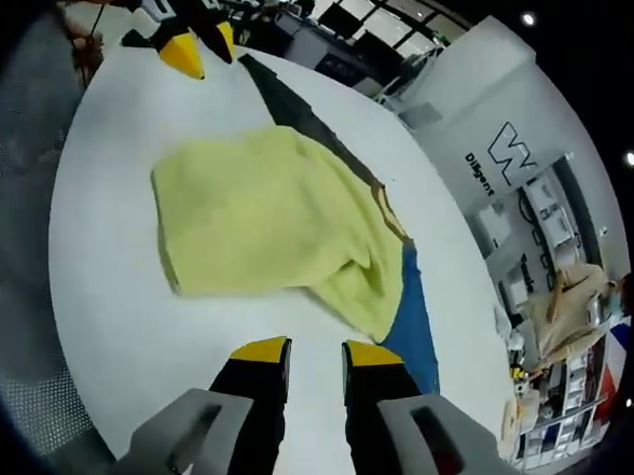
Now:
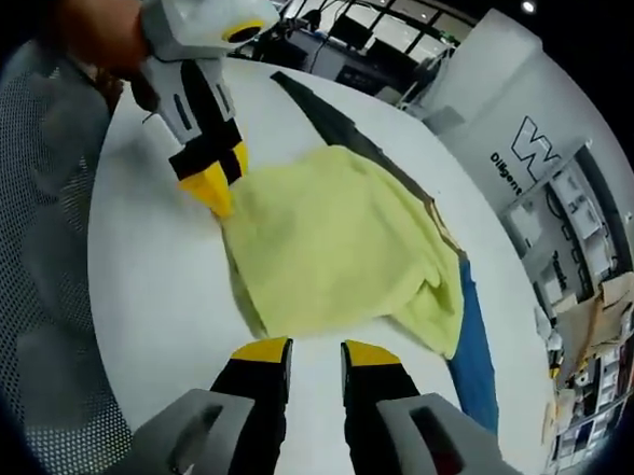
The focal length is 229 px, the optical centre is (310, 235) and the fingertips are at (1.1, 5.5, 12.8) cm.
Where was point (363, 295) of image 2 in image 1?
[278, 265]
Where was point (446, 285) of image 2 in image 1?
[378, 268]
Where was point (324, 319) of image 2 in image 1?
[236, 282]
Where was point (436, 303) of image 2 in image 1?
[366, 283]
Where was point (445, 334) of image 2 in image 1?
[375, 316]
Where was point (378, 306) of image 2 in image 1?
[297, 278]
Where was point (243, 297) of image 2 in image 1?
[166, 254]
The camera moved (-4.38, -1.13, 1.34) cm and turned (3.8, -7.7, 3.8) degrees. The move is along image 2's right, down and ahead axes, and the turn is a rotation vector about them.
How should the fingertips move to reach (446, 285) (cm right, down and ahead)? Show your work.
In image 1: (378, 268)
Lens distortion: too large to triangulate
Depth ≈ 23.3 cm
Right of the camera ≈ 16.3 cm
Down from the camera ≈ 6.0 cm
Offset = (right, down, depth) − fingertips = (16.3, 6.0, 23.3) − (1.1, 5.5, 12.8) = (15.2, 0.5, 10.5) cm
Is that point where the fingertips would close? no
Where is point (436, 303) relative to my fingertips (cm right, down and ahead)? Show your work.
In image 1: (366, 283)
Lens distortion: too large to triangulate
Depth ≈ 23.2 cm
Right of the camera ≈ 14.8 cm
Down from the camera ≈ 8.0 cm
Offset = (right, down, depth) − fingertips = (14.8, 8.0, 23.2) − (1.1, 5.5, 12.8) = (13.7, 2.5, 10.4) cm
Is that point where the fingertips would close? no
